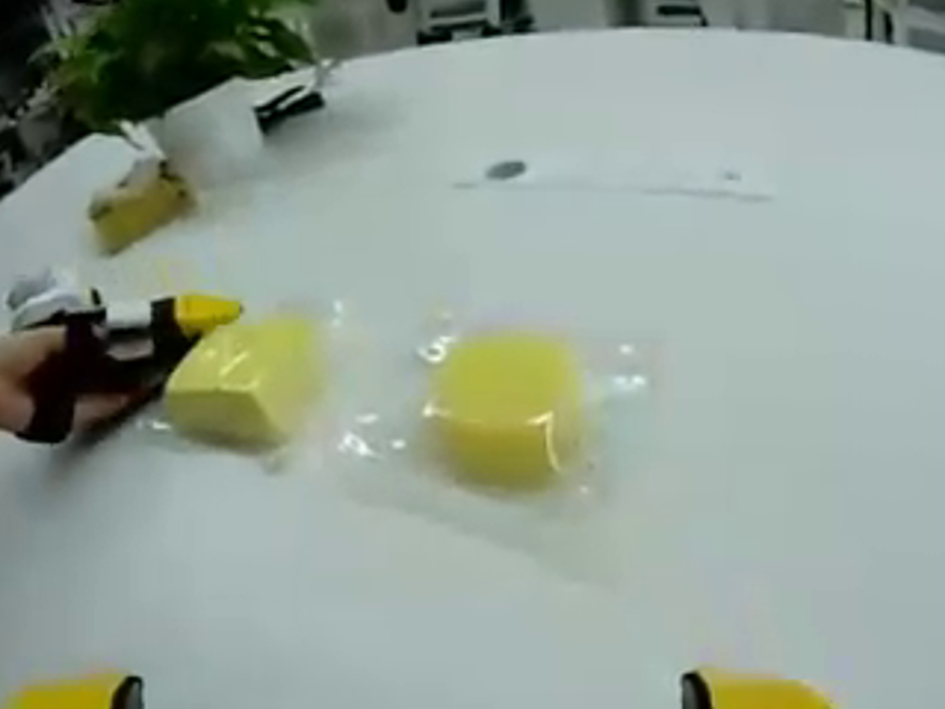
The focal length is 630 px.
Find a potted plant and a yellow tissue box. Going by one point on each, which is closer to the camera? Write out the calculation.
Potted plant: at (163, 57), depth ~ 62.0 cm
Yellow tissue box: at (506, 418), depth ~ 29.0 cm
Depths: 29.0 < 62.0
Answer: yellow tissue box
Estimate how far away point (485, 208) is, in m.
0.521
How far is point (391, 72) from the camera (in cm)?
99.3
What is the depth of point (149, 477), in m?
0.399
